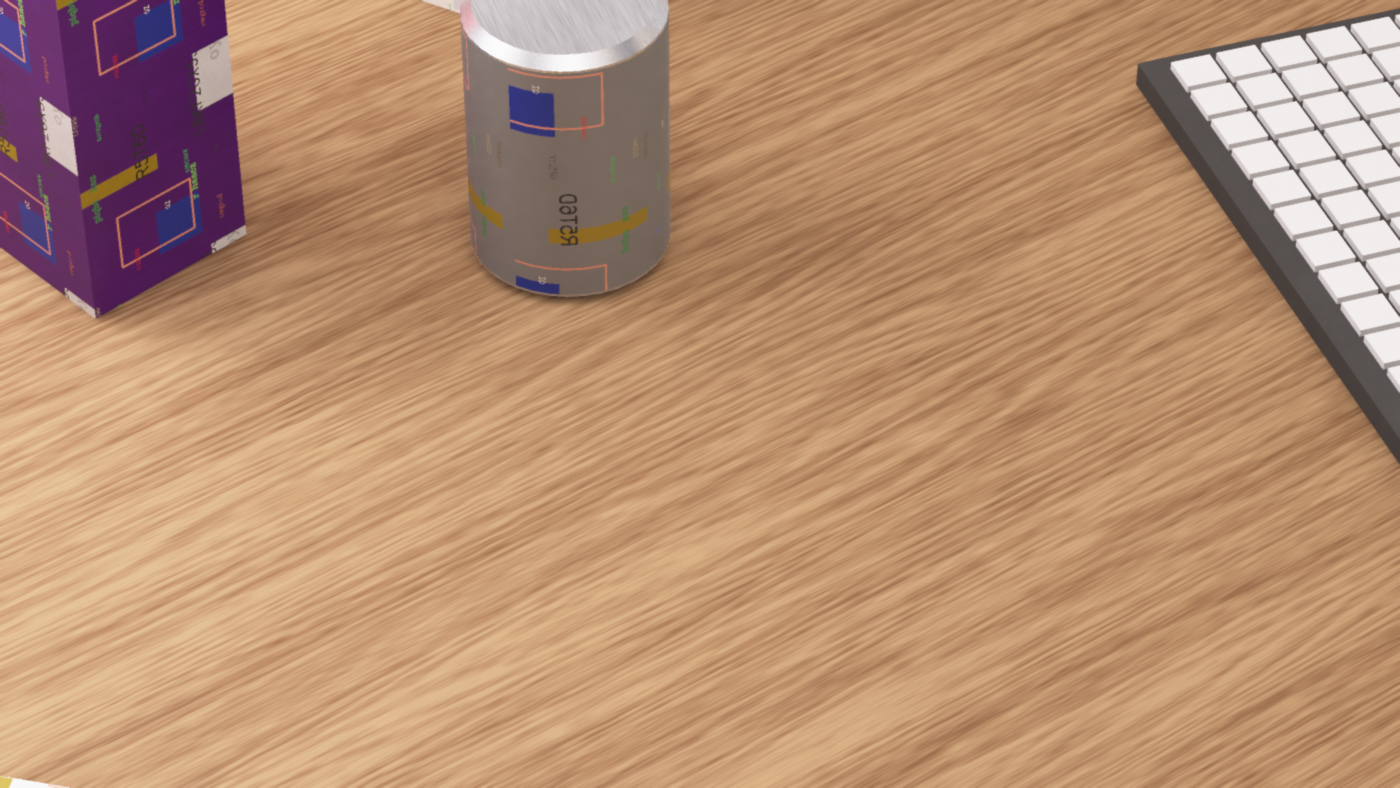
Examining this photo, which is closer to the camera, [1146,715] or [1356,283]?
[1146,715]

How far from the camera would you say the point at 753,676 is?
54.85 inches

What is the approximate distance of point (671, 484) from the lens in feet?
4.804

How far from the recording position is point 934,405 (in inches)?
58.87

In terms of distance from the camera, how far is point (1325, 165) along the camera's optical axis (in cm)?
157.1

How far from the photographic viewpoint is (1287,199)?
1.556 m

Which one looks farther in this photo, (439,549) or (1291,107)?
(1291,107)

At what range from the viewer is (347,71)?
5.395 feet

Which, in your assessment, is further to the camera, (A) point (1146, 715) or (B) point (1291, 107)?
(B) point (1291, 107)

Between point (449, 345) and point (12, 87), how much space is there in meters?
0.180

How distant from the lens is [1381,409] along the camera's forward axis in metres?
1.474

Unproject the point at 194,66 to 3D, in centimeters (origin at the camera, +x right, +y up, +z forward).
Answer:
(-18.0, 11.7, 150.3)

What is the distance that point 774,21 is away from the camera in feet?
5.475

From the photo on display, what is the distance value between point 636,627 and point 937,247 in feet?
0.750

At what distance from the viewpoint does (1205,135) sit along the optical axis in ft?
5.217

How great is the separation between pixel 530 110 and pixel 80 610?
0.236 metres

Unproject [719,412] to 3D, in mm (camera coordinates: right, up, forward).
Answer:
(7, -7, 1493)

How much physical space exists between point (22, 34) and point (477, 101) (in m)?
0.161

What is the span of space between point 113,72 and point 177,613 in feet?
0.647

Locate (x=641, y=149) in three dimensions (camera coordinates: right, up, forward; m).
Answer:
(-0.021, 0.087, 1.505)

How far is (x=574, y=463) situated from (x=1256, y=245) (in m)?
0.272
